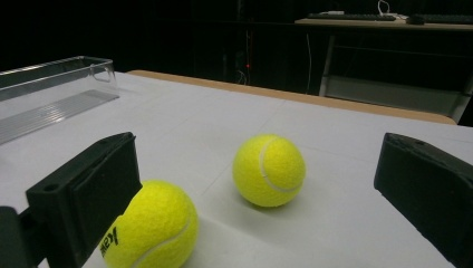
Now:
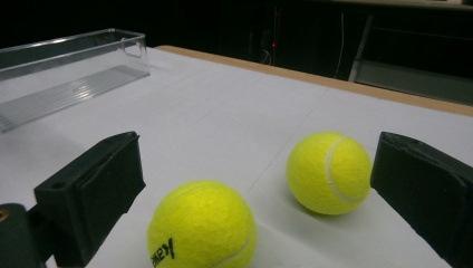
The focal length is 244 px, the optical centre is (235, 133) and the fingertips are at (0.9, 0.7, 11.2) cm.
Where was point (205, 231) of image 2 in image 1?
[144, 218]
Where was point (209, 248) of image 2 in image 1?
[147, 232]
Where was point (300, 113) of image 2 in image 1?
[257, 124]
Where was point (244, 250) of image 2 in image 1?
[182, 235]
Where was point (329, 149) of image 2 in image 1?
[263, 147]
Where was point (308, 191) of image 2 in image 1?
[247, 185]
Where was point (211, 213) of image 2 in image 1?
[150, 204]
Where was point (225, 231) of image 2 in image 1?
[163, 218]
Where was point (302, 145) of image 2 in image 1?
[243, 147]
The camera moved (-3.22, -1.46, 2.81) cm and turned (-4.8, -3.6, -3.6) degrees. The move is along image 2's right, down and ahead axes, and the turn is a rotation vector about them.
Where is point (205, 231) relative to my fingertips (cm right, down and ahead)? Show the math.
Same point in image 1: (144, 218)
Lens distortion: small
With the camera's turn undone = (144, 218) rotated by (4.8, 3.6, 3.6) degrees = (159, 189)
Parallax in x = 159 - 205 = -46 px
Pixels from centre = 159 - 235 = -76 px
Depth = (focal length · move right - pixels from centre · move ahead) / parallax = (244 · (-3.22) - (-76) · 2.81) / (-46) = (-785.68 - (-213.56)) / (-46) = -572.12 / (-46) = 12.4 cm
Right of the camera = (x - centre x) · depth / focal length = (205 - 235) · 12.4 / 244 = -1.5 cm
Down from the camera = (y - centre y) · depth / focal length = (231 - 133) · 12.4 / 244 = 5.0 cm
From the fingertips = (right, down, depth) - fingertips = (-1.5, 5.0, 12.4) - (0.9, 0.7, 11.2) = (-2.4, 4.3, 1.2) cm
Between the fingers? no
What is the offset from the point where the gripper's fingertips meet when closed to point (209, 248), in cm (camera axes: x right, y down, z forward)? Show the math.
Same point in image 1: (147, 232)
Lens distortion: small
With the camera's turn undone = (147, 232) rotated by (4.8, 3.6, 3.6) degrees = (161, 202)
Parallax in x = 161 - 209 = -48 px
Pixels from centre = 161 - 235 = -74 px
Depth = (focal length · move right - pixels from centre · move ahead) / parallax = (244 · (-3.22) - (-74) · 2.81) / (-48) = (-785.68 - (-207.94)) / (-48) = -577.74 / (-48) = 12.0 cm
Right of the camera = (x - centre x) · depth / focal length = (209 - 235) · 12.0 / 244 = -1.3 cm
Down from the camera = (y - centre y) · depth / focal length = (248 - 133) · 12.0 / 244 = 5.7 cm
From the fingertips = (right, down, depth) - fingertips = (-1.3, 5.7, 12.0) - (0.9, 0.7, 11.2) = (-2.2, 5.0, 0.8) cm
Between the fingers? no
